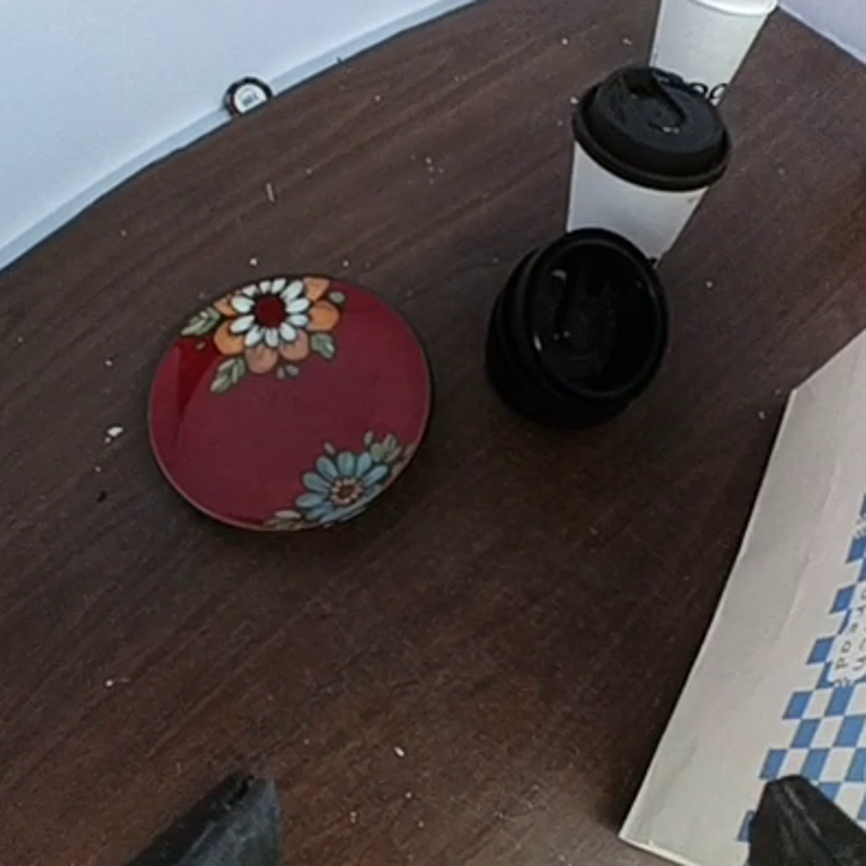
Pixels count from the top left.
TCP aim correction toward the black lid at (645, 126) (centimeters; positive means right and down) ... (+7, -9)
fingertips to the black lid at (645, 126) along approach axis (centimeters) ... 33
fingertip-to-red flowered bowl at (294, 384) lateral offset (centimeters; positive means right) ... -12
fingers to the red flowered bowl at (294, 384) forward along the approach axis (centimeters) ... 31
